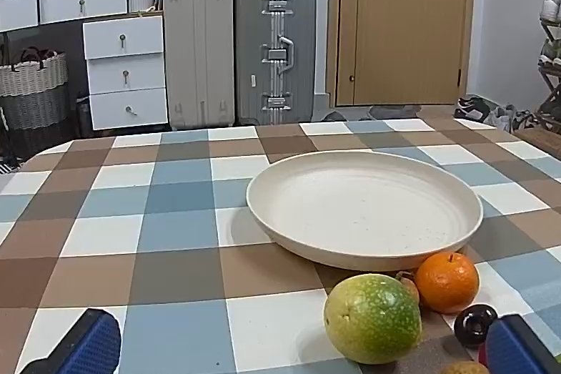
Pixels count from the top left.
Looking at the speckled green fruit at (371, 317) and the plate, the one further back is the plate.
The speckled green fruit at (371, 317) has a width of 4.9 centimeters.
